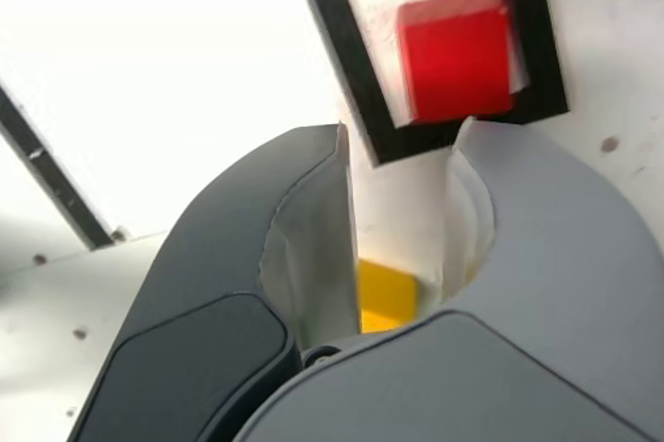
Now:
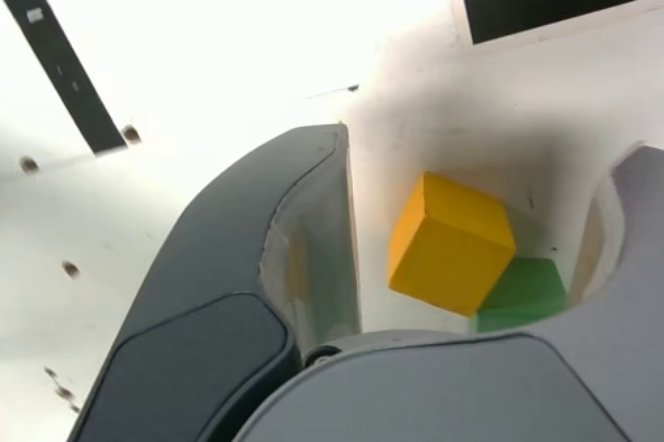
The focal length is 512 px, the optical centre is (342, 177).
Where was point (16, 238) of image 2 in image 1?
[33, 313]
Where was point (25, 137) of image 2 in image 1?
[35, 240]
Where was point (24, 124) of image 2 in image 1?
[33, 231]
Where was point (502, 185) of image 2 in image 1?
[412, 264]
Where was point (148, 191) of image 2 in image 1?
[136, 276]
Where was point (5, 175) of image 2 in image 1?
[22, 267]
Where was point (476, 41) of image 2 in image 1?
[375, 166]
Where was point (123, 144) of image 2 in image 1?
[112, 242]
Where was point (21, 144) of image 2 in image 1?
[32, 245]
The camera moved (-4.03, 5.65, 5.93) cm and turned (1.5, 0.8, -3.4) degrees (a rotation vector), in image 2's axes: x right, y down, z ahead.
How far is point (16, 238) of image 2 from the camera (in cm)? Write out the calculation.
In image 1: (33, 313)
Lens distortion: small
With the camera's turn undone = (33, 313) rotated by (-1.5, -0.8, 3.4) degrees = (13, 310)
Shift in y = 310 - 238 = 72 px
Pixels from centre = 310 - 177 = 133 px
Depth = (focal length * move down - pixels from centre * move ahead) / shift = (512 * 5.65 - 133 * 5.93) / 72 = (2892.8 - 788.69) / 72 = 2104.11 / 72 = 29.2 cm
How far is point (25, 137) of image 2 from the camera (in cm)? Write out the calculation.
In image 1: (35, 240)
Lens distortion: small
With the camera's turn undone = (35, 240) rotated by (-1.5, -0.8, 3.4) degrees = (21, 235)
Shift in y = 235 - 137 = 98 px
Pixels from centre = 235 - 177 = 58 px
Depth = (focal length * move down - pixels from centre * move ahead) / shift = (512 * 5.65 - 58 * 5.93) / 98 = (2892.8 - 343.94) / 98 = 2548.86 / 98 = 26.0 cm
